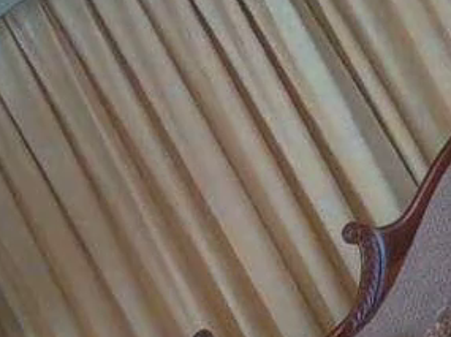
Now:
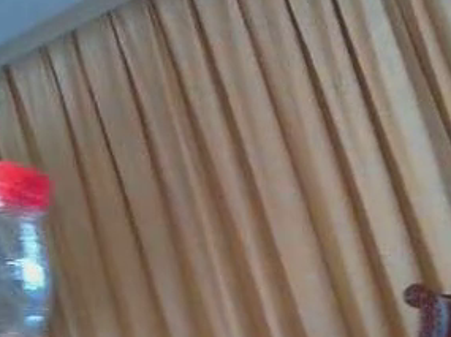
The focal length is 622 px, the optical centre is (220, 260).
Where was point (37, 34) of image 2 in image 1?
out of view
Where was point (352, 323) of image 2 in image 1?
[298, 273]
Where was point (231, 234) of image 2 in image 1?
[168, 212]
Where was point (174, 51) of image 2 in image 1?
[76, 43]
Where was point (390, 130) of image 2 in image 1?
[298, 84]
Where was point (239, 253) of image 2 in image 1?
[179, 229]
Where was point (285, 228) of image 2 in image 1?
[218, 196]
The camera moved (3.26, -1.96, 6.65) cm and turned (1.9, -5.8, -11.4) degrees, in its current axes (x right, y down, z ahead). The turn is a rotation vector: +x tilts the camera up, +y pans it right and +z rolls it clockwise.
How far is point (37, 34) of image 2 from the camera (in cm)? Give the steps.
Same point in image 1: out of view, so can't triangulate
Estimated depth ≈ 248.9 cm
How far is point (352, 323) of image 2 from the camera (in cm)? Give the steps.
Same point in image 1: (298, 273)
Lens distortion: small
Corrected for the turn = (298, 273) rotated by (-1.9, 5.8, 11.4) degrees = (356, 316)
Shift in y = 316 − 323 = -7 px, too small to triangulate
Estimated depth ≈ 224.0 cm
